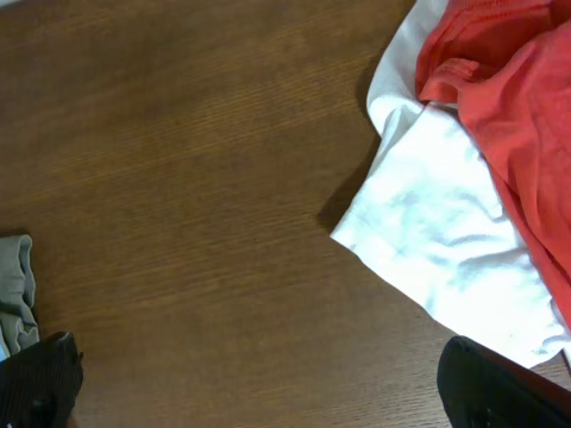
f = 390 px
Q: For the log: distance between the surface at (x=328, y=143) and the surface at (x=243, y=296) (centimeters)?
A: 11.7
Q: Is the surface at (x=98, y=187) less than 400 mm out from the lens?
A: Yes
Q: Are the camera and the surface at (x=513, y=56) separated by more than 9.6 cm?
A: Yes
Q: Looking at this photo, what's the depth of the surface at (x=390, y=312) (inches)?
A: 9.9
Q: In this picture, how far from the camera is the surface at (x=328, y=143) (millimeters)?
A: 257
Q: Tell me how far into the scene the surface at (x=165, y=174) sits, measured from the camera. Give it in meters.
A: 0.265
